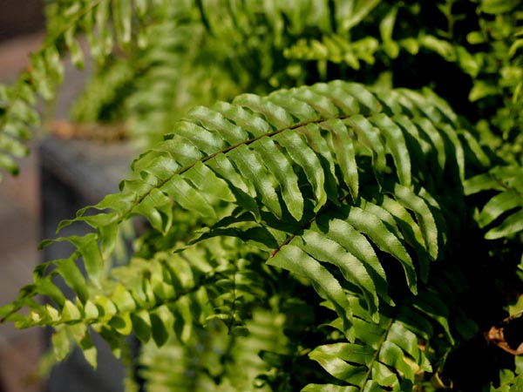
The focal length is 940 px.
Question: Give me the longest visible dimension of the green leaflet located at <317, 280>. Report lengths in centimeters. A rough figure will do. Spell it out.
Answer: Five centimetres

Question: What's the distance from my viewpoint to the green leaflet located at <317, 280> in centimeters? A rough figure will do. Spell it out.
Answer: Forty-one centimetres

